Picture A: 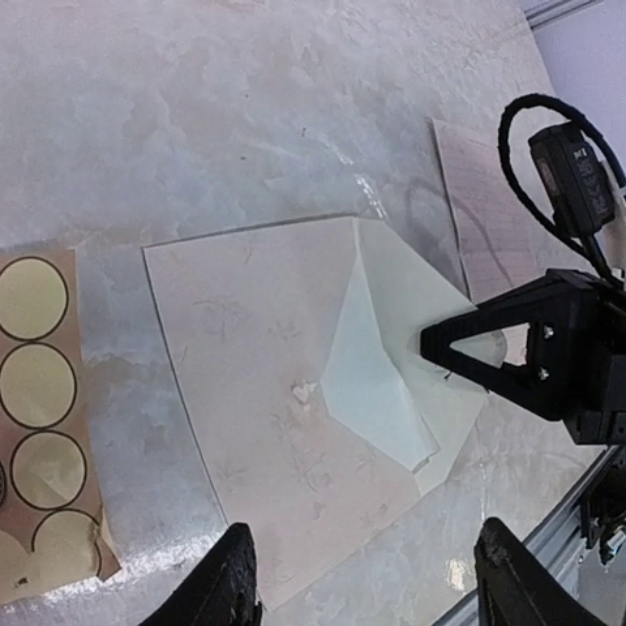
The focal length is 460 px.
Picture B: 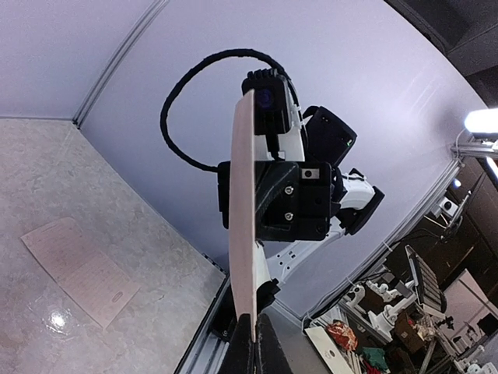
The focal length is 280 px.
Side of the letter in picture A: right.
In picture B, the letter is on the left.
